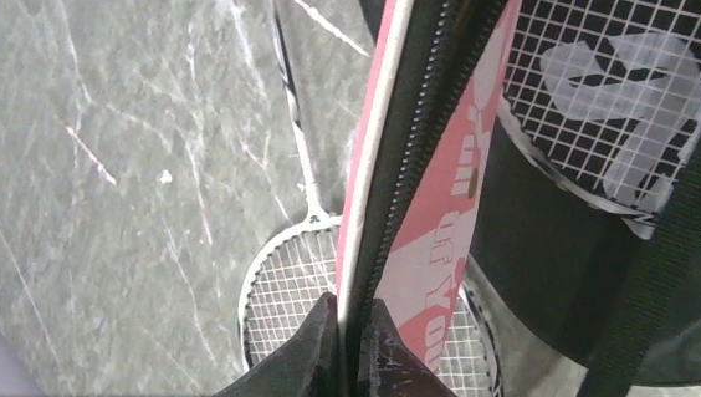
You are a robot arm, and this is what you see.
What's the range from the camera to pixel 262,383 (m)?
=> approximately 0.084 m
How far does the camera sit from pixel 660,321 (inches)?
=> approximately 10.1 in
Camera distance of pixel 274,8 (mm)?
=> approximately 381 mm
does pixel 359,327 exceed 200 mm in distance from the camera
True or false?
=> false
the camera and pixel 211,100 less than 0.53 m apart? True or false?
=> true
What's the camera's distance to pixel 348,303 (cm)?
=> approximately 11.4 cm
